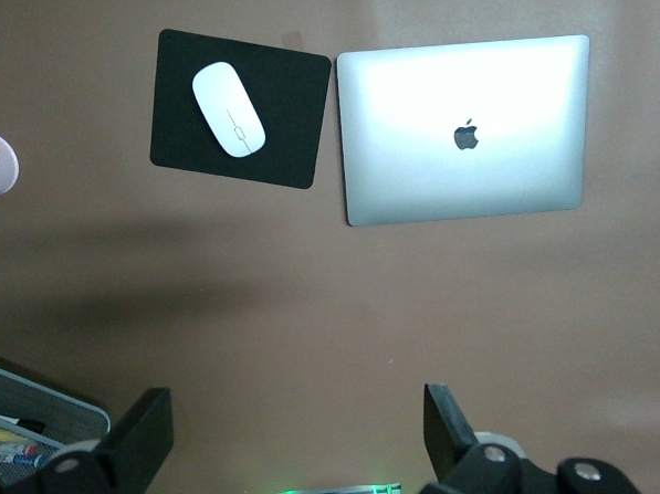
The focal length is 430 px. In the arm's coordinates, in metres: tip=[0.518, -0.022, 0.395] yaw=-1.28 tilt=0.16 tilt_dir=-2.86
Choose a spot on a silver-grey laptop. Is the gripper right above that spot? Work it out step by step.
Silver-grey laptop: pixel (458, 129)
Spot straight below the gripper: (319, 207)
Offset right in the picture ≈ 0.174 m
Offset up in the picture ≈ 0.094 m
Picture right, in the arm's axes = (cos(yaw), sin(yaw)) = (cos(-1.28), sin(-1.28)) = (0.287, -0.958)
Picture up, in the arm's axes = (-sin(yaw), cos(yaw)) = (0.958, 0.287)
Move = offset right × picture right + offset up × picture up = 0.174 × (0.287, -0.958) + 0.094 × (0.958, 0.287) = (0.140, -0.140) m
Target = tip + move = (0.518, -0.022) + (0.140, -0.140) = (0.658, -0.162) m
Length of the move = √(0.140² + (-0.140)²) = 0.198 m
Lined up (within 0.02 m)? 0.198 ≥ 0.02, so no
